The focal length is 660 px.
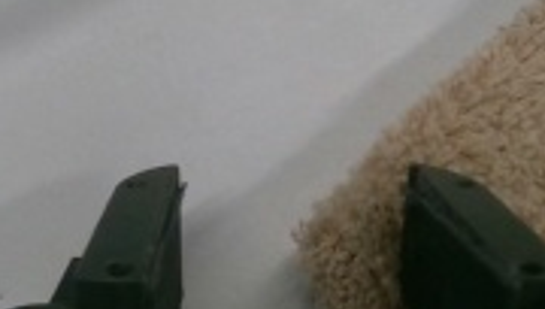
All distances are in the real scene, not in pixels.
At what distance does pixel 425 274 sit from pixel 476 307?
0.01 meters

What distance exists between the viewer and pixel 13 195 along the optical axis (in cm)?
11.4

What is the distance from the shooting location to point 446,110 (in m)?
0.10

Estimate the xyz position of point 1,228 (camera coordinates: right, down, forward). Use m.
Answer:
(-0.047, 0.013, 0.110)

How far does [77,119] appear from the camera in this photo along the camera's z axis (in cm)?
12.3

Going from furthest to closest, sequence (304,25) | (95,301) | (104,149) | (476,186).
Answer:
(304,25), (104,149), (476,186), (95,301)

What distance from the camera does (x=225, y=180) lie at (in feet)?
0.40

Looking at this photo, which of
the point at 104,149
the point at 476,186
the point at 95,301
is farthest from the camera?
the point at 104,149

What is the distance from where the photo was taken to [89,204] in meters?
0.12

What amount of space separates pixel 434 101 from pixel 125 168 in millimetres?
56

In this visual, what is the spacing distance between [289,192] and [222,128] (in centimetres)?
1.8

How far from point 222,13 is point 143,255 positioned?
7.8 cm

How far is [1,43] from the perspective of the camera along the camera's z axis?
12.7 cm

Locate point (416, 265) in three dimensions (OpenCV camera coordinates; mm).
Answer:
(19, 15, 90)

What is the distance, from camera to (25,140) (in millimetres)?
119

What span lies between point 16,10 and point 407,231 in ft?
0.29

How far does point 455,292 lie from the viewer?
0.08 m

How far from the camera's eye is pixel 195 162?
0.406ft

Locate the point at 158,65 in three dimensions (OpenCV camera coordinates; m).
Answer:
(-0.023, -0.018, 0.132)

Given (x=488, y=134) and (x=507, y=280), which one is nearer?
(x=507, y=280)

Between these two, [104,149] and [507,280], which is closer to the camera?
[507,280]

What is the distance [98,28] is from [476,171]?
0.08m

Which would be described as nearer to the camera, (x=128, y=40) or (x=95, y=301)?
(x=95, y=301)
